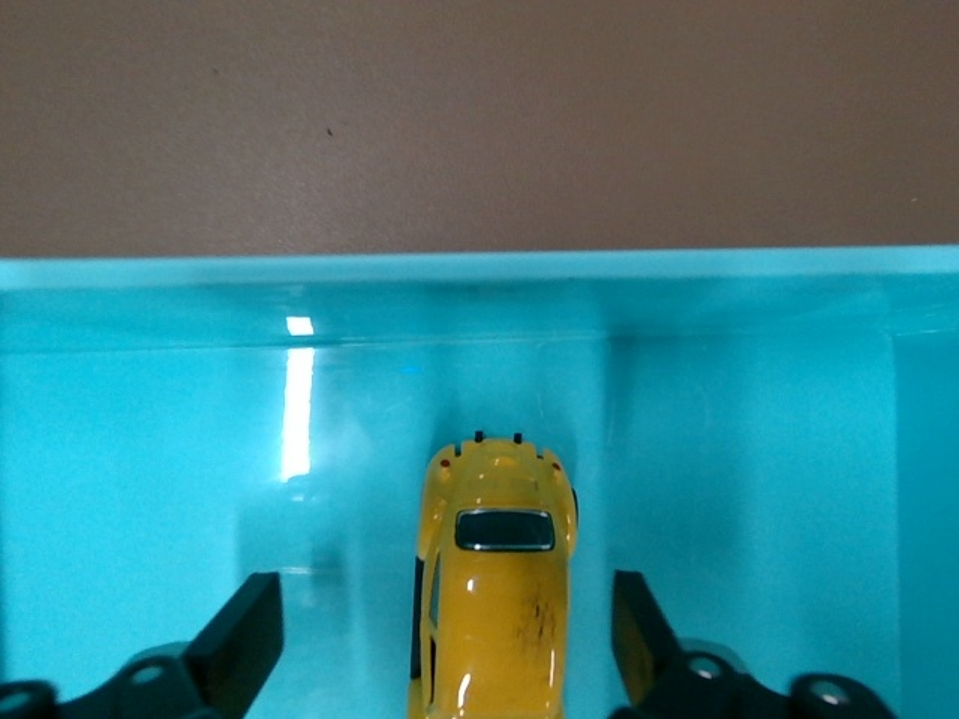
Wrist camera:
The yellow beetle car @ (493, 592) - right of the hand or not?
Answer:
yes
